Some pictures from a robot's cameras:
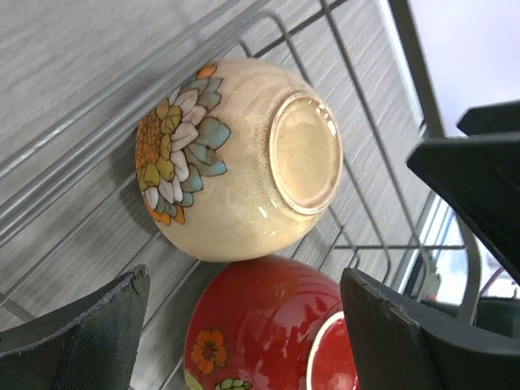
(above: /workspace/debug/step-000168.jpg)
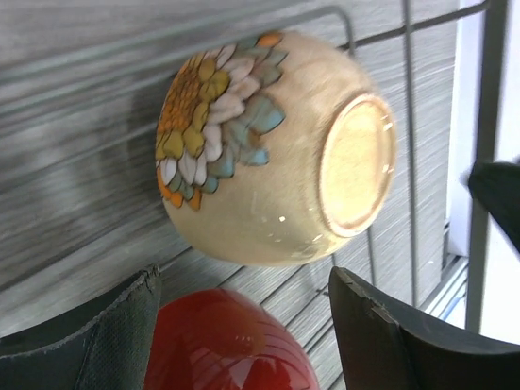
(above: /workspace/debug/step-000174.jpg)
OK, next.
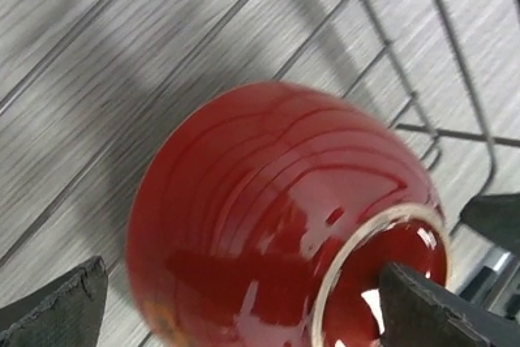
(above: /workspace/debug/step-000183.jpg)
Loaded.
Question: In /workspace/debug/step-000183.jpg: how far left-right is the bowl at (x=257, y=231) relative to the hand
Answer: To be in line with the bowl at (x=257, y=231), the fingertips should slide 0.3 centimetres to the right.

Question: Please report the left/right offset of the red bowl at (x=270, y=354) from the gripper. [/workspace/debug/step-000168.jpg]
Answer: The lateral offset of the red bowl at (x=270, y=354) from the gripper fingertips is 1.0 centimetres to the right.

